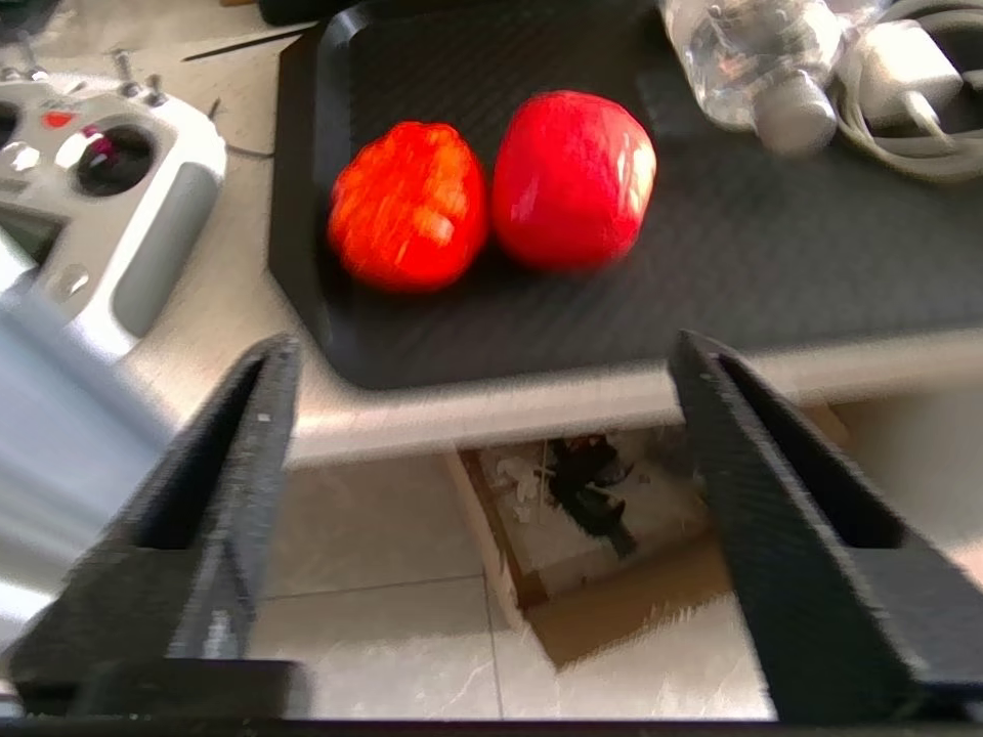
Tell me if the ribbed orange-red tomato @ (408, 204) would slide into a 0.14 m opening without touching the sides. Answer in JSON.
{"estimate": true}
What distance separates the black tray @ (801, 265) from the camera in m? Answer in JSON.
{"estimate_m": 0.348}
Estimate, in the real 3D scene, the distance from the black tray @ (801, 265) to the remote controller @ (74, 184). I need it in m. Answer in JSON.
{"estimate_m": 0.401}
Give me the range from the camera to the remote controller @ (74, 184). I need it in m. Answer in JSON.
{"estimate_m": 0.379}
